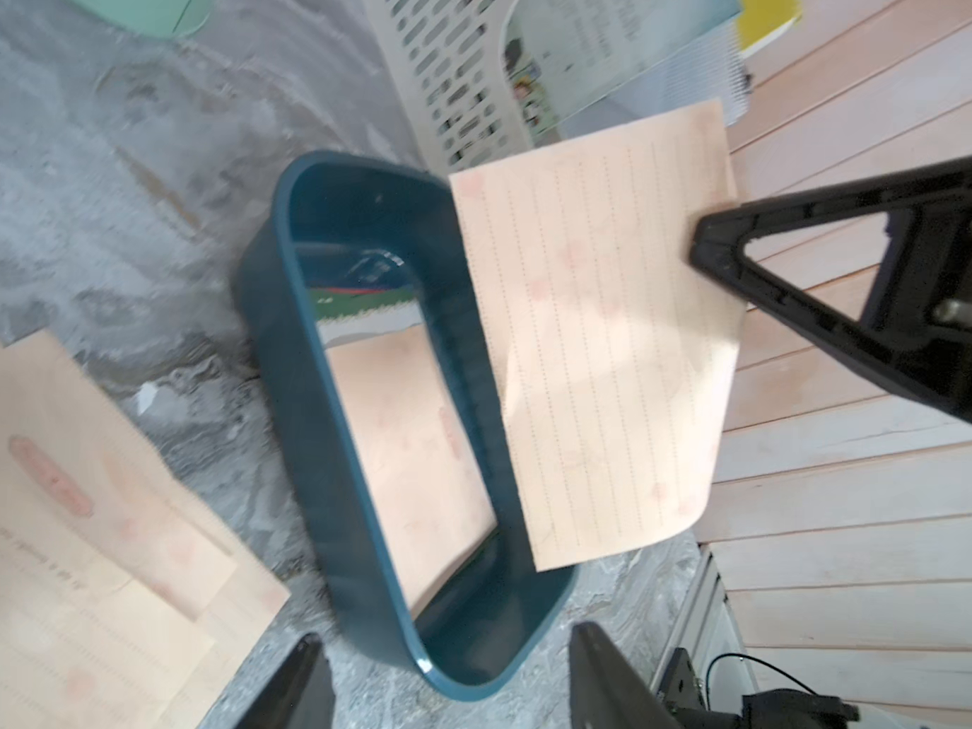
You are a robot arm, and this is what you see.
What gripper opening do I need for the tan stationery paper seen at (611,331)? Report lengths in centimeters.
around 8.7 cm

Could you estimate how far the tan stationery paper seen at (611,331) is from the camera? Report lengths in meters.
around 0.164 m

